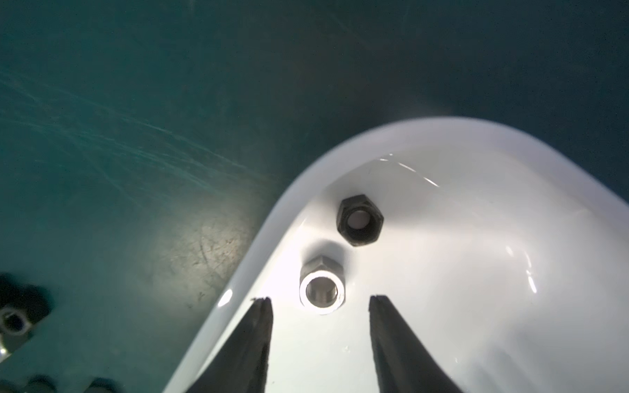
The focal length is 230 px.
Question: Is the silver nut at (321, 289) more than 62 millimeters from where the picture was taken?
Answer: yes

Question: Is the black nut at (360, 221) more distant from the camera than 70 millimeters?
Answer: yes

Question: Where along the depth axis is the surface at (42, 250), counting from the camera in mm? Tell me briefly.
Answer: Approximately 133 millimeters.

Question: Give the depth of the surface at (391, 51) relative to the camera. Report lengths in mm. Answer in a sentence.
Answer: The surface at (391, 51) sits about 107 millimeters away.

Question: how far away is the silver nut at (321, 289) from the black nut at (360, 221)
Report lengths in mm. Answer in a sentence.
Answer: That's roughly 40 millimeters.

